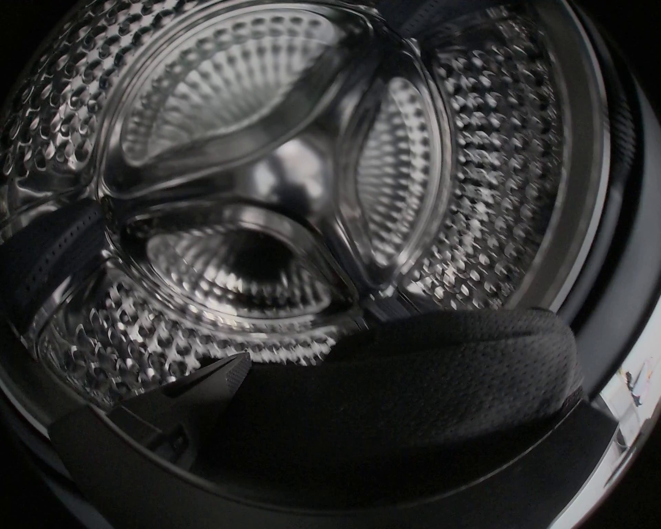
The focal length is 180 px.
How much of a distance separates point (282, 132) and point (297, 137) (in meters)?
0.016

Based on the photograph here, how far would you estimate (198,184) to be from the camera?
155mm

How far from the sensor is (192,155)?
139 mm

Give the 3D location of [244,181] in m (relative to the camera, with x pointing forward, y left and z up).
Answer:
(0.167, 0.089, 0.087)

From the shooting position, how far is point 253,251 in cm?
22.1

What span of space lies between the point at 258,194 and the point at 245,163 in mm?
36

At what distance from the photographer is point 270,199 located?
0.186 metres

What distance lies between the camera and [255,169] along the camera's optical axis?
6.44 inches

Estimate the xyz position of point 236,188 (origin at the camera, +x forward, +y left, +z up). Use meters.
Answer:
(0.169, 0.099, 0.081)

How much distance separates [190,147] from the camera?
13.6 centimetres

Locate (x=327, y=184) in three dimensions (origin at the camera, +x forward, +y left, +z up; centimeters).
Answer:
(19.2, 0.2, 9.1)

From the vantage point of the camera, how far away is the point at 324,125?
15.9cm

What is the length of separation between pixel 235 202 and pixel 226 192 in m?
0.015

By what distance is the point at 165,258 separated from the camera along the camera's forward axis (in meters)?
0.181

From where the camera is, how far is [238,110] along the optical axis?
13.4 centimetres

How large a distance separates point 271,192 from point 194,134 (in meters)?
0.108

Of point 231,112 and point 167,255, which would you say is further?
point 167,255

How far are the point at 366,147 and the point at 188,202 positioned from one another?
0.219 metres

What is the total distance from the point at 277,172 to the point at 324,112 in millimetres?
83
